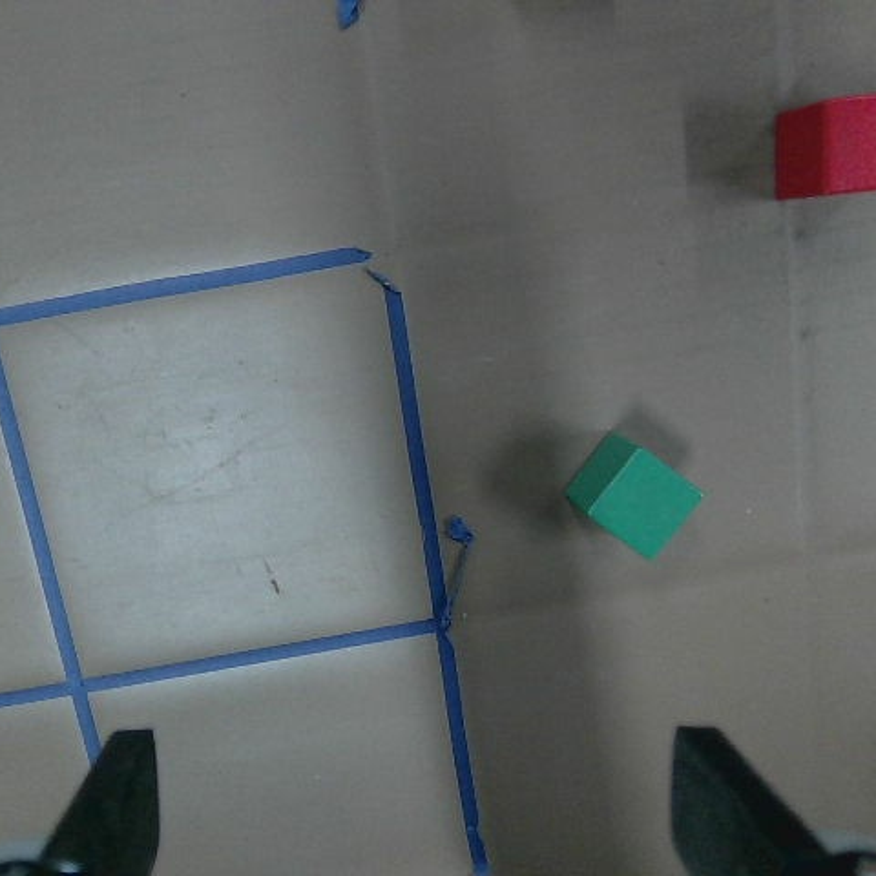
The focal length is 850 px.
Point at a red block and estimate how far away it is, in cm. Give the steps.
Pixel: (838, 145)
Opposite edges: (840, 97), (849, 193)
Apparent size = √((849 − 840)² + (193 − 97)²) = 96 px
Physical size ≈ 5.0 cm
Depth = focal length × physical size ÷ apparent size = 850 × 5.0 ÷ 96 = 44.3 cm
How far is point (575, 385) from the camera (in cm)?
51.6
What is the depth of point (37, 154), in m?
0.475
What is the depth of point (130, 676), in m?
0.545
